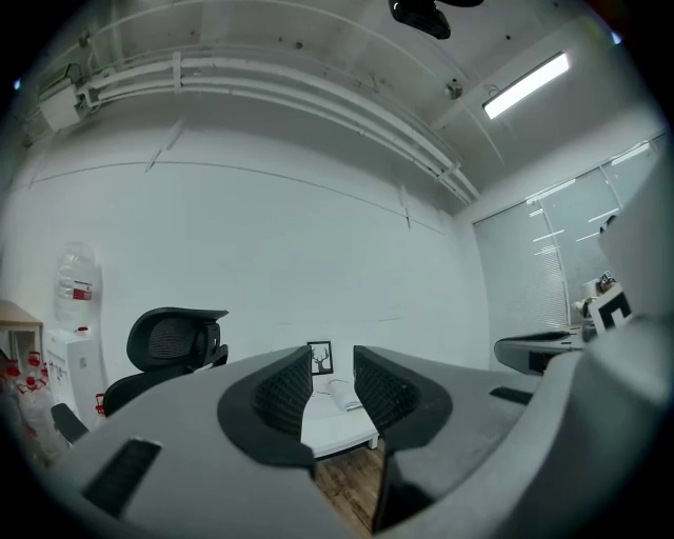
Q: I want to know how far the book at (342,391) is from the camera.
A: Roughly 63.9 centimeters.
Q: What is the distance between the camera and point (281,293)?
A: Roughly 96.5 centimeters.
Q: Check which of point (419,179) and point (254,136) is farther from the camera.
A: Point (419,179).
